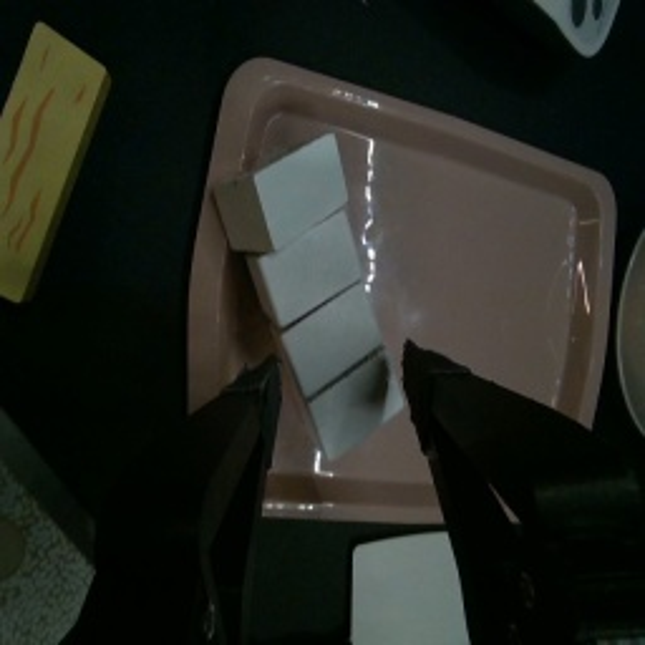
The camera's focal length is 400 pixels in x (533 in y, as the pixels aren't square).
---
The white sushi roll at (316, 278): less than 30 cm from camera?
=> Yep.
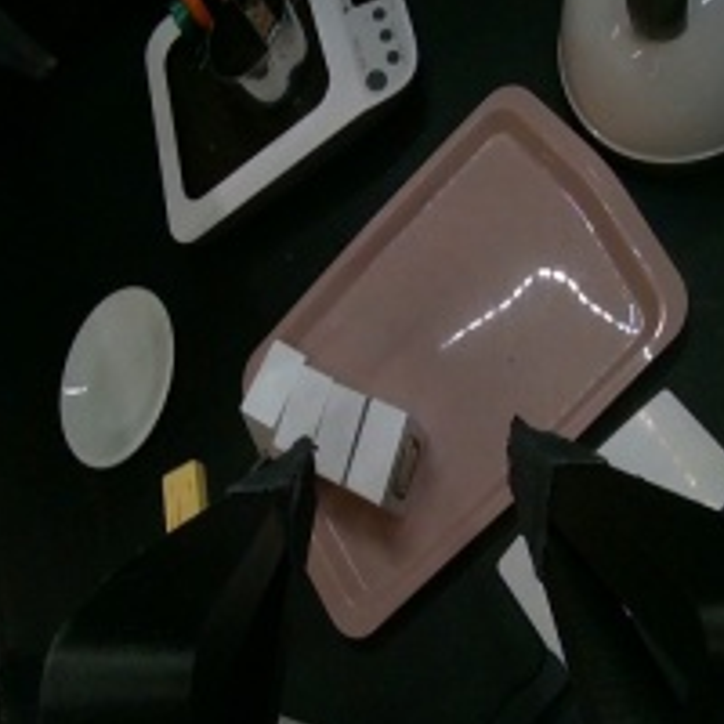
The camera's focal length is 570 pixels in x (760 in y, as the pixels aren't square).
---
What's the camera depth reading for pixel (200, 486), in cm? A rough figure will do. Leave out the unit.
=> 37
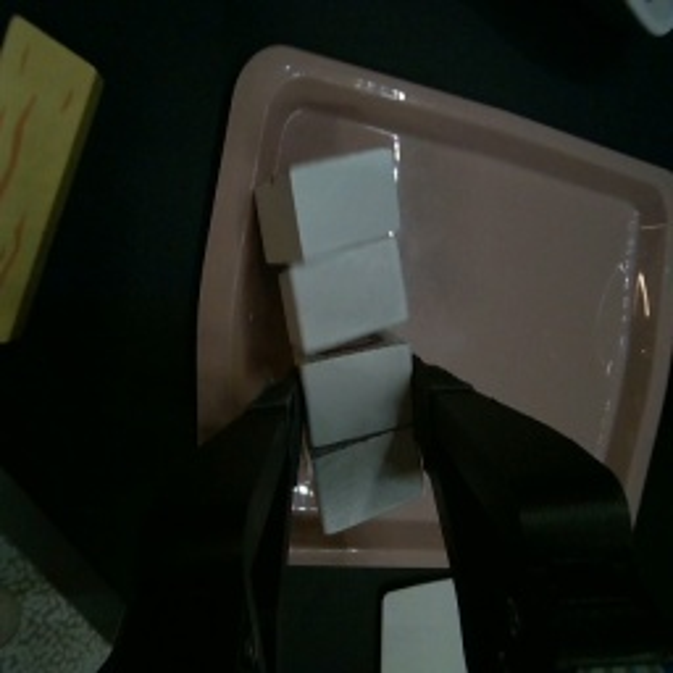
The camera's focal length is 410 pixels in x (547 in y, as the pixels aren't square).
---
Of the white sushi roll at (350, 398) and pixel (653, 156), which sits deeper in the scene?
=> pixel (653, 156)
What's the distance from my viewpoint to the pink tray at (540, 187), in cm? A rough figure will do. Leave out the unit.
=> 20
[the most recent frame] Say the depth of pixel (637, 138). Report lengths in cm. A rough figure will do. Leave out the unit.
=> 21
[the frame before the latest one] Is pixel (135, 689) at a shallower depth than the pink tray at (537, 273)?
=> Yep.
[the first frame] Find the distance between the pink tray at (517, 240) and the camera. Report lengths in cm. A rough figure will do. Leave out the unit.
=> 22
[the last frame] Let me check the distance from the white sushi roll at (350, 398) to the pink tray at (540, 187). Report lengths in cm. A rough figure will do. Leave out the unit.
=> 13
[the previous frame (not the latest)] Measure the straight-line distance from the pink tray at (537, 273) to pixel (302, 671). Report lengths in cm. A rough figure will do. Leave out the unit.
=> 21
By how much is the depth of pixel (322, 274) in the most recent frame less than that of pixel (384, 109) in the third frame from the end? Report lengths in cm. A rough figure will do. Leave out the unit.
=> 6
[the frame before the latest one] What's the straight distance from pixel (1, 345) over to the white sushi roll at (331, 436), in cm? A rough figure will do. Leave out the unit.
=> 38
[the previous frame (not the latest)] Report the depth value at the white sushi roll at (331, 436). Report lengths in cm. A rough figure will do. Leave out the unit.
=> 29
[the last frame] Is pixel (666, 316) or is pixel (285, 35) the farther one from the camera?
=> pixel (666, 316)
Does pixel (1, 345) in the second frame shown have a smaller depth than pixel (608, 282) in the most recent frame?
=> Nope.
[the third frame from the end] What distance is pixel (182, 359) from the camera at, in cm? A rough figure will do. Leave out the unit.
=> 18
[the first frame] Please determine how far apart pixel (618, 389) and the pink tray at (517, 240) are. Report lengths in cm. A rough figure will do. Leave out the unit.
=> 10
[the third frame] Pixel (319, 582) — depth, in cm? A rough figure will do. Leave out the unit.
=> 18
